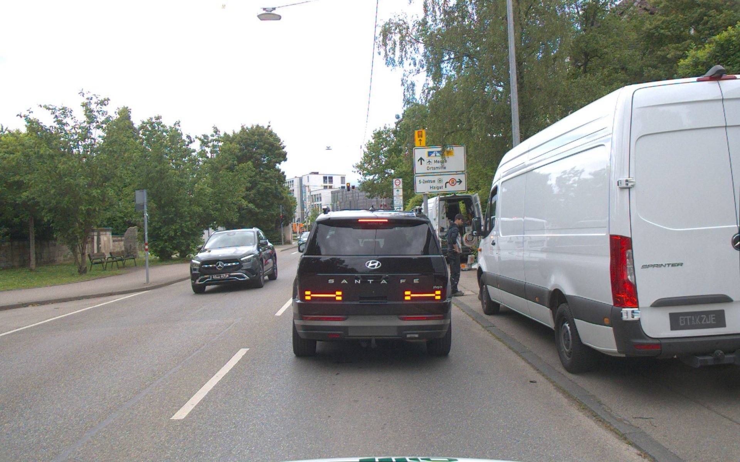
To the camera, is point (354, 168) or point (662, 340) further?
point (354, 168)

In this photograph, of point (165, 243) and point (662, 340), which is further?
point (165, 243)

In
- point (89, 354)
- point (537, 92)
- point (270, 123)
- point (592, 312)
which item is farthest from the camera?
point (270, 123)

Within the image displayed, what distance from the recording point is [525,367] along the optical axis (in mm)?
6954

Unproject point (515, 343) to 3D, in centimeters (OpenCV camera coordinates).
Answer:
(181, 144, 807)

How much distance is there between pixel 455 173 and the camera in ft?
78.7

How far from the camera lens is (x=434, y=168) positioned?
24.1 metres

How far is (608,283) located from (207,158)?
33457mm

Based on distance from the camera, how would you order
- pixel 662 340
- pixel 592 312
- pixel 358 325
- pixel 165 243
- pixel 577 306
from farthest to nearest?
pixel 165 243, pixel 358 325, pixel 577 306, pixel 592 312, pixel 662 340

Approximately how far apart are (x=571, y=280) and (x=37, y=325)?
10.2 meters

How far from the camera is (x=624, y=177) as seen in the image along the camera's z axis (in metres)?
5.14

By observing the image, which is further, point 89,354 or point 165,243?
point 165,243

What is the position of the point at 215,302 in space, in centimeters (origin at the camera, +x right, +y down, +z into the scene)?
(-353, 158, 1369)

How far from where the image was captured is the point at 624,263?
511 centimetres

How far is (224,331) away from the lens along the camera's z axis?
9.24 meters

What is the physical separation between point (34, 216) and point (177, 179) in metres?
7.78

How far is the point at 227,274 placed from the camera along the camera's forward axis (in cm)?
1647

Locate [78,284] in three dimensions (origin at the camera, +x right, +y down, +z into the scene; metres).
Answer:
(-9.81, 1.80, 20.53)

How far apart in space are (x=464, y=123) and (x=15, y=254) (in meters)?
22.3

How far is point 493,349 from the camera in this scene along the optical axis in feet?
25.9

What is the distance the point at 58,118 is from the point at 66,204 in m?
2.96

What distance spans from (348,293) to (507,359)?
7.09 feet

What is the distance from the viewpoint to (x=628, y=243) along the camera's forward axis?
513cm
